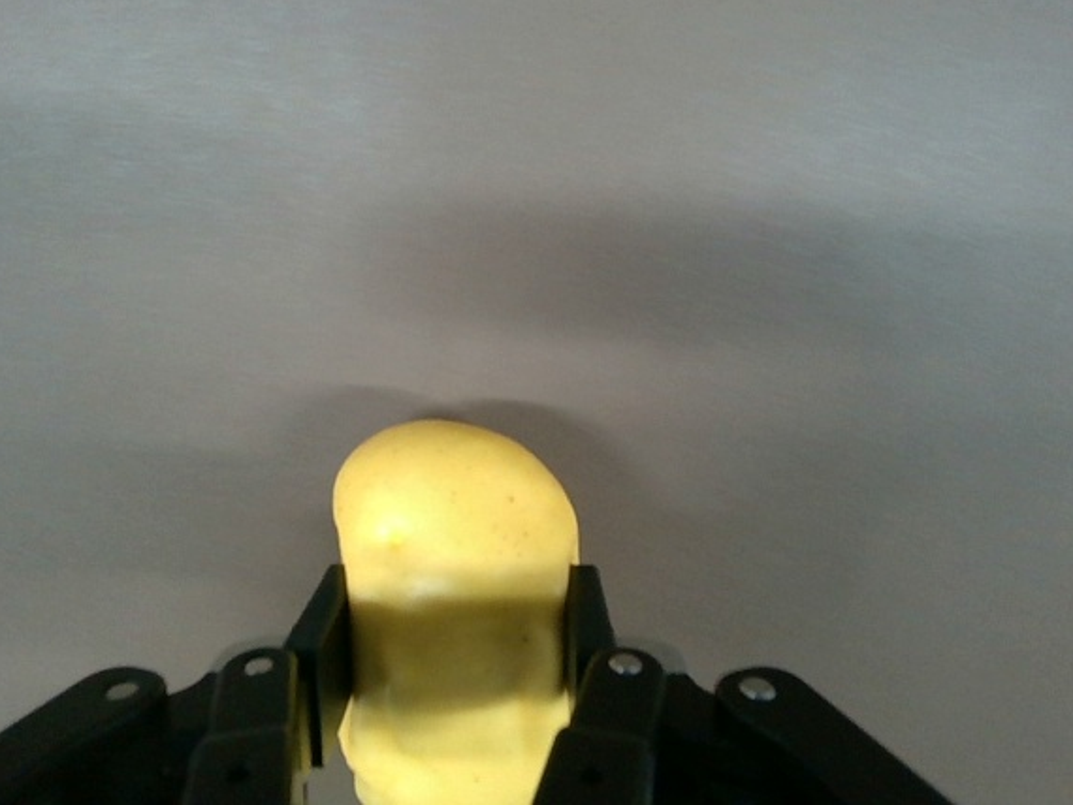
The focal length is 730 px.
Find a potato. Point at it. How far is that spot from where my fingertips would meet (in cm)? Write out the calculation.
Where the fingertips would meet: at (462, 637), depth ~ 16.4 cm
Potato: at (458, 527), depth ~ 13.4 cm
Ahead = object depth - fingertip depth = 13.4 - 16.4 = -3.0 cm
Right of the fingertips ~ 0.1 cm
Down from the fingertips ~ -3.2 cm
Total distance = sqrt(ahead**2 + right**2 + down**2) = sqrt((-3.0)**2 + 0.1**2 + (-3.2)**2) = 4.4 cm
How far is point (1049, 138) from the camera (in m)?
0.168
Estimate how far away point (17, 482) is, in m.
0.182
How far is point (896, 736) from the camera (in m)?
0.206
